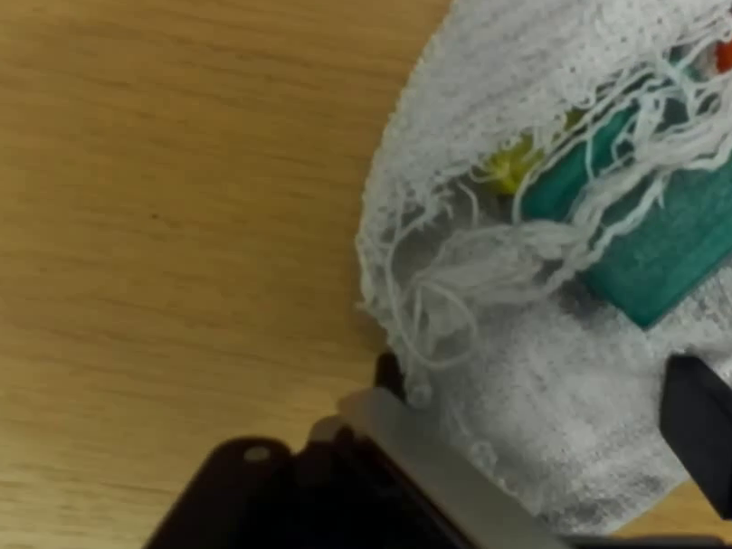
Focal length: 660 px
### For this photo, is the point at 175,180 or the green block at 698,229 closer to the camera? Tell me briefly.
Going with the green block at 698,229.

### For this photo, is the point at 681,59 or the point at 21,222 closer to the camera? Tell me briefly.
Going with the point at 681,59.

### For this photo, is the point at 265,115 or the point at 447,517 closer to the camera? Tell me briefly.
Going with the point at 447,517.

